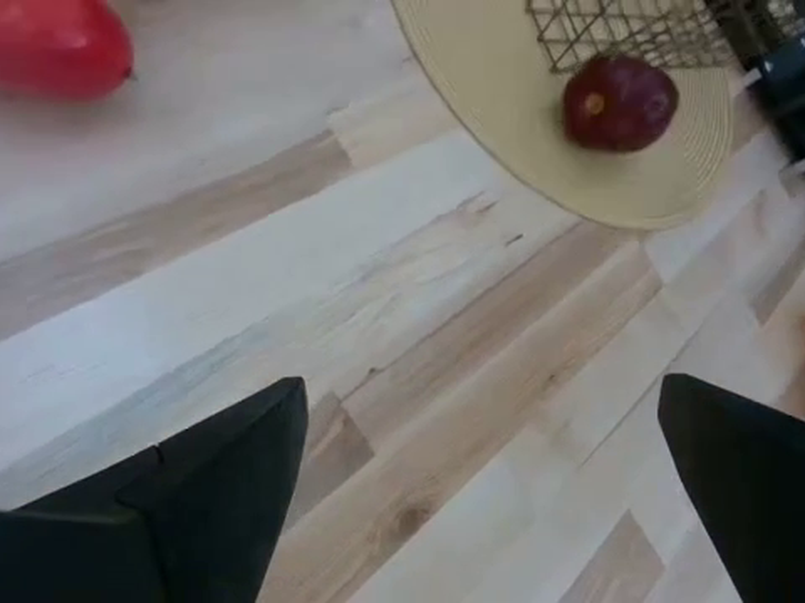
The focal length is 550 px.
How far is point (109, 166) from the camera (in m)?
0.25
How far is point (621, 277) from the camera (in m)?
0.39
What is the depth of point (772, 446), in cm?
7.5
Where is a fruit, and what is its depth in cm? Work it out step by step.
Location: (621, 94)
Edge pixels: (564, 103), (676, 103)
Apparent span = 676 − 564 = 112 px
Real span ≈ 7.7 cm
Distance = focal length × real span ÷ apparent span = 550 × 7.7 ÷ 112 = 37.8 cm
